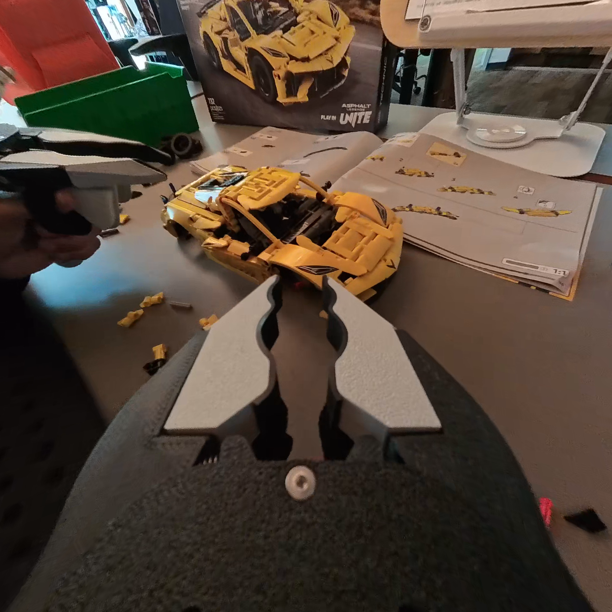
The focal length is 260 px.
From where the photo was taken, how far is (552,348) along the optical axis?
0.183 meters

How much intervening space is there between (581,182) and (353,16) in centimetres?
36.2

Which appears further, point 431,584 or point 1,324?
point 1,324

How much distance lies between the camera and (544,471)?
0.142 m

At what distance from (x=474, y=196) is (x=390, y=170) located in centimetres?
10.5

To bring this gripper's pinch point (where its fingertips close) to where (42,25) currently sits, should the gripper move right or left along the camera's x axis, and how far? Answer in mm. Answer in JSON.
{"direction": "left", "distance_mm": 716}

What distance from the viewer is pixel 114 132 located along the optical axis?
0.479 metres

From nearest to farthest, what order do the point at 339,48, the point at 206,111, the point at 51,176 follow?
the point at 51,176
the point at 339,48
the point at 206,111

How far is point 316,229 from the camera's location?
234mm

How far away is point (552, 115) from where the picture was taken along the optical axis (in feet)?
6.213

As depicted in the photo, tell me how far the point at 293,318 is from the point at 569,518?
0.198 meters

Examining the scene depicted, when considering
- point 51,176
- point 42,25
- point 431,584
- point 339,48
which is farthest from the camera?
point 42,25

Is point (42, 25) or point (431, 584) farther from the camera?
point (42, 25)

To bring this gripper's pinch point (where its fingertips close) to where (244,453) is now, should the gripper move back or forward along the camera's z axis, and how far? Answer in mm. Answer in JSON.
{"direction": "back", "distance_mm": 95}

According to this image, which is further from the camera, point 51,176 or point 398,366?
point 51,176

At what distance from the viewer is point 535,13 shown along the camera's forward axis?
229 mm

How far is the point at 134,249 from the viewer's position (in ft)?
1.056

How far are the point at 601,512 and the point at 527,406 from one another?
0.053m

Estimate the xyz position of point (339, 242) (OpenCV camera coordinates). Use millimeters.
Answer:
(29, -55, 220)

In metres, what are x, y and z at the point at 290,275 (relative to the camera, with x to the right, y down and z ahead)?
(-0.016, -0.030, 0.260)

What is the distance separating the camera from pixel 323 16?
369 millimetres

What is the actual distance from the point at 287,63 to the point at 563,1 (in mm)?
356

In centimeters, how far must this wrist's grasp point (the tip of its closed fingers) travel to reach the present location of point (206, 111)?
73.9

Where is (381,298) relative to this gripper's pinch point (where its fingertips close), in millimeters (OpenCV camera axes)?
(68, 8, 77)

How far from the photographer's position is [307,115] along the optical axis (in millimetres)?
472

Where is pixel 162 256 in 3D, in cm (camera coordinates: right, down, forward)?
(-17.2, -6.0, 30.7)

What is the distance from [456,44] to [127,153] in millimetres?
364
